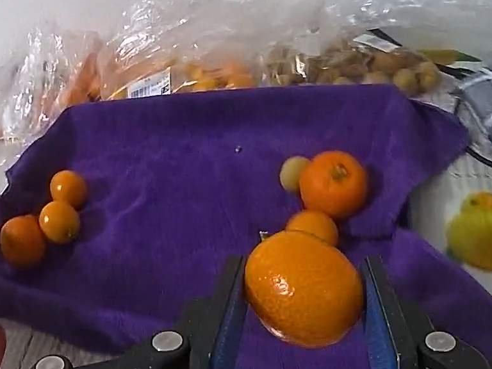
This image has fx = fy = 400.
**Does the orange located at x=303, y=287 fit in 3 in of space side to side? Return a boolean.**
True

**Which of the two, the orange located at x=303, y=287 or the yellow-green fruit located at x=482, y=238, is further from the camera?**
The yellow-green fruit.

